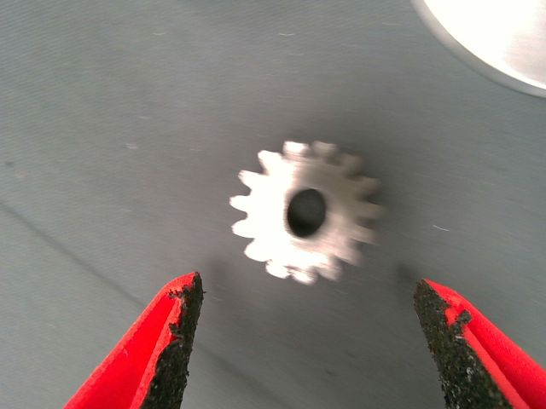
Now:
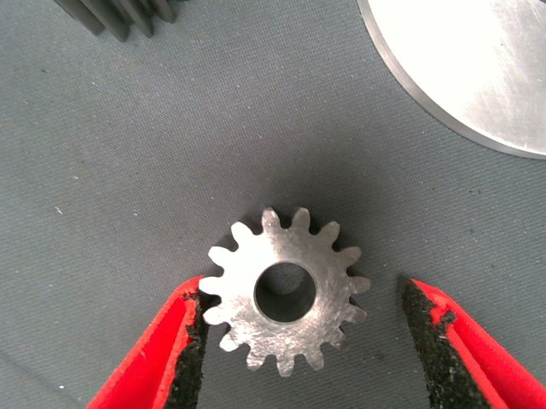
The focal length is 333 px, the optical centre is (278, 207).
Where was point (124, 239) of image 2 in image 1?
[184, 171]
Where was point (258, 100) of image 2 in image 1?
[304, 47]
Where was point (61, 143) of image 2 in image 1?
[132, 88]
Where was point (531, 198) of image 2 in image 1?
out of view
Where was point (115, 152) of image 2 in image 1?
[178, 95]
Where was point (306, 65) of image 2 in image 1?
[348, 14]
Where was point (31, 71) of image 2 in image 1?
[107, 24]
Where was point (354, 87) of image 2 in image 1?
[392, 35]
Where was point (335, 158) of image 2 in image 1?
[373, 101]
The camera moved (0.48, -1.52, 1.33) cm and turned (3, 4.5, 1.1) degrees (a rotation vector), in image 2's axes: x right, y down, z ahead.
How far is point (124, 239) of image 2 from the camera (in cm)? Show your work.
In image 1: (184, 171)
Lens distortion: small
Without the rotation = (184, 171) rotated by (-3, -4.5, -1.1) degrees = (155, 190)
Disparity in y = 190 - 239 = -49 px
Pixels from centre = 190 - 207 = -17 px
Depth = (focal length · move down - pixels from centre · move ahead) / disparity = (333 · (-1.52) - (-17) · 1.33) / (-49) = (-506.16 - (-22.61)) / (-49) = -483.55 / (-49) = 9.9 cm
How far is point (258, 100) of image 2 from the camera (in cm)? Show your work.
In image 1: (304, 47)
Lens distortion: small
Without the rotation = (304, 47) rotated by (-3, -4.5, -1.1) degrees = (275, 68)
Disparity in y = 68 - 100 = -32 px
Pixels from centre = 68 - 207 = -139 px
Depth = (focal length · move down - pixels from centre · move ahead) / disparity = (333 · (-1.52) - (-139) · 1.33) / (-32) = (-506.16 - (-184.87)) / (-32) = -321.29 / (-32) = 10.0 cm
